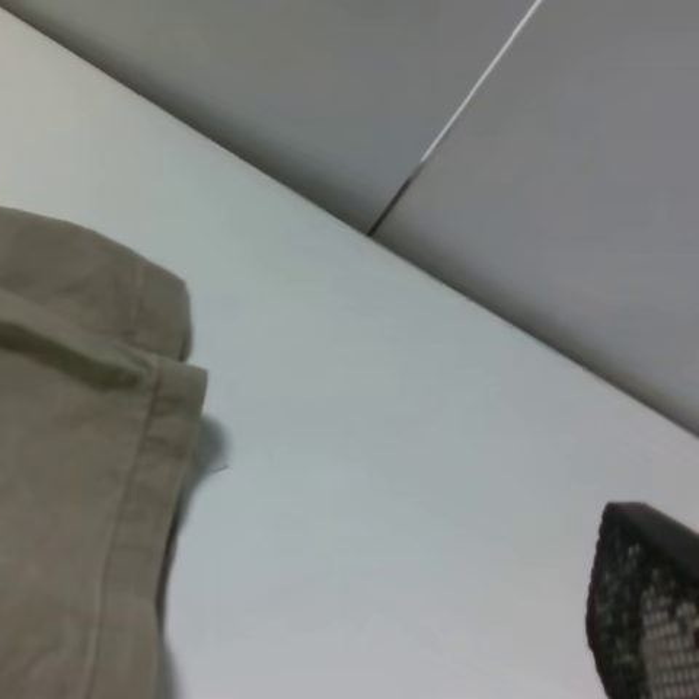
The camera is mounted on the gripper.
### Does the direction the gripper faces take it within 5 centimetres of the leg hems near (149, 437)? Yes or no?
no

